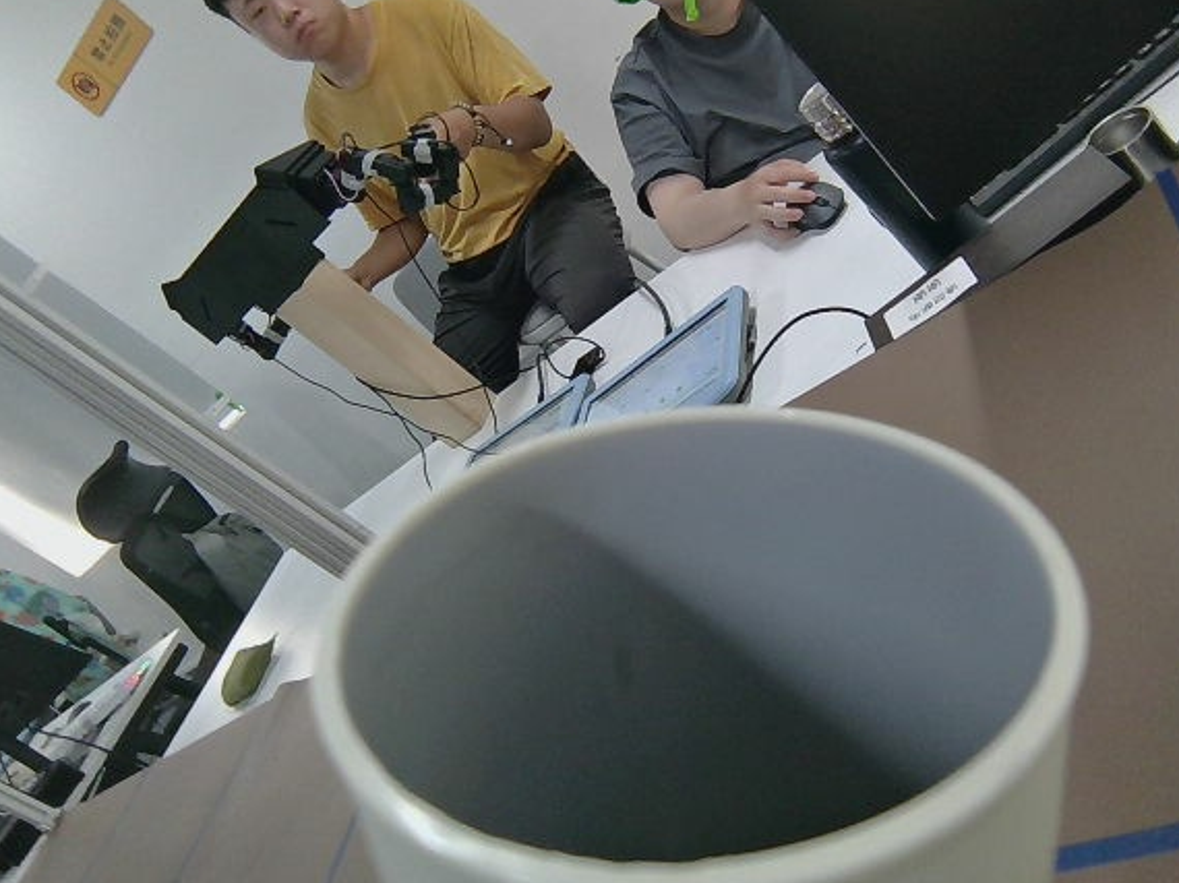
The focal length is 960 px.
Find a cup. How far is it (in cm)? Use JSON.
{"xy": [724, 652], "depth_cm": 15.0}
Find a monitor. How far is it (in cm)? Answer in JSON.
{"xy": [973, 32], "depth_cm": 64.9}
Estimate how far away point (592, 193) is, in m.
2.00
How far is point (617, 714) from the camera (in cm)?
15.0
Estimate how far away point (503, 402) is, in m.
1.74
